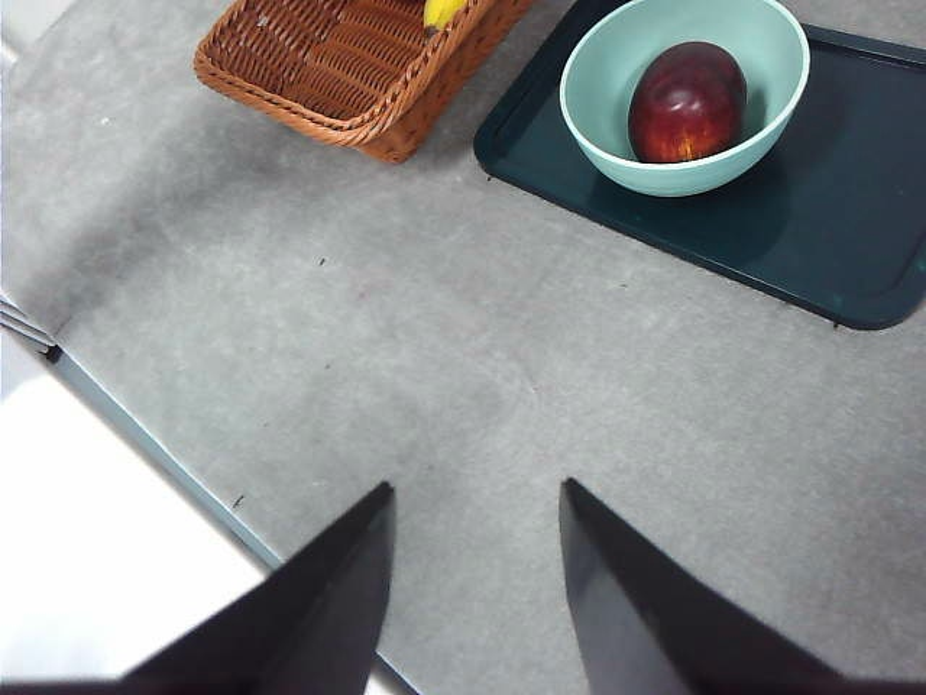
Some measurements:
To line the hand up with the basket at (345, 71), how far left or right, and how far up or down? Left 9.7 cm, then up 8.6 cm.
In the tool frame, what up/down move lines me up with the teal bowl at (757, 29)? Up 10.2 cm.
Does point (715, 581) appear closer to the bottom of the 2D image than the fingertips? Yes.
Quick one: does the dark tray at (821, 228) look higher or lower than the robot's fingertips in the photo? Higher.
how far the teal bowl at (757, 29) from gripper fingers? 32.1 cm.
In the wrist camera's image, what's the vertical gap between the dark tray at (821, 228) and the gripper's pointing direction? Up 0.8 cm.
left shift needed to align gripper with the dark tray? No.
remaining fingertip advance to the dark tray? 22.6 cm.
